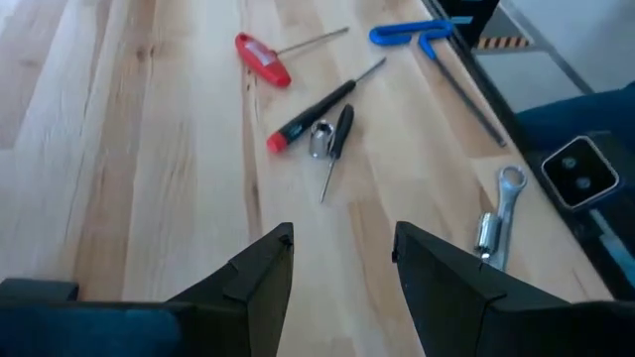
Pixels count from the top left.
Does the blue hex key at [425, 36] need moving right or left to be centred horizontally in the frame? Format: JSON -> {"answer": "left"}
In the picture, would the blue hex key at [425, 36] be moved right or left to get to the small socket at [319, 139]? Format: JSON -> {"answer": "left"}
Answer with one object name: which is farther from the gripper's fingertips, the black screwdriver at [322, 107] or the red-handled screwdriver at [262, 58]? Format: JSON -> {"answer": "red-handled screwdriver"}
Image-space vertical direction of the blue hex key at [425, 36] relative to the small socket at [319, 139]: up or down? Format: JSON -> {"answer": "up"}
